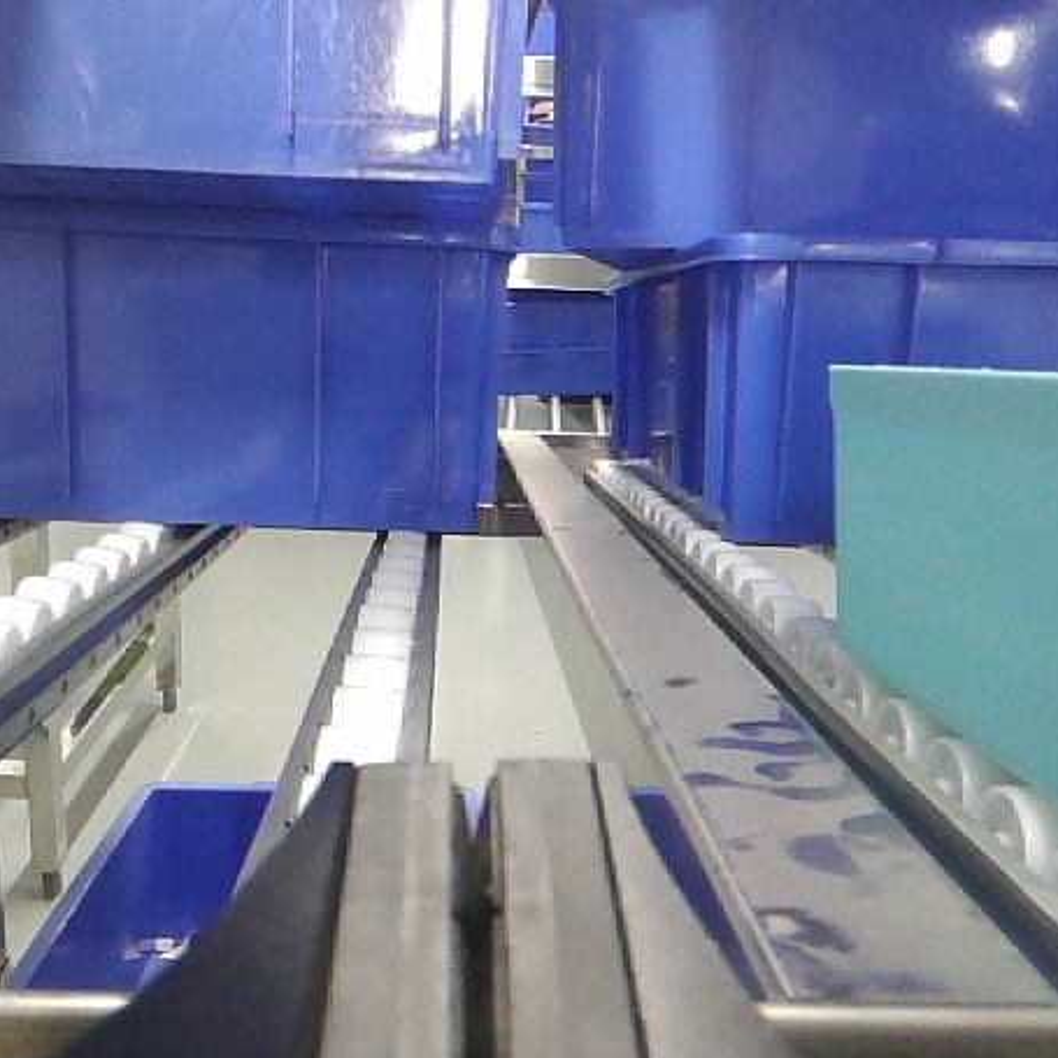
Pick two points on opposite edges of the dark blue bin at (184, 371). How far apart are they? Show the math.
Actual size ≈ 16.4 cm
Edges: (180, 520), (189, 210)
Apparent size = √((189 - 180)² + (520 - 210)²) = 310 px
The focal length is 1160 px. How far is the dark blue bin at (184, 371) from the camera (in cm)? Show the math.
Depth = focal length · actual size / apparent size = 1160 · 16.4 / 310 = 61.4 cm
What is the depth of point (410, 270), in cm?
61.0
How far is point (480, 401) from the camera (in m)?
0.608
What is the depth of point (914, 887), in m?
0.196
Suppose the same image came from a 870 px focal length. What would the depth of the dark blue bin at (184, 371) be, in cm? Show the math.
Depth = focal length · actual size / apparent size = 870 · 16.4 / 310 = 46.0 cm
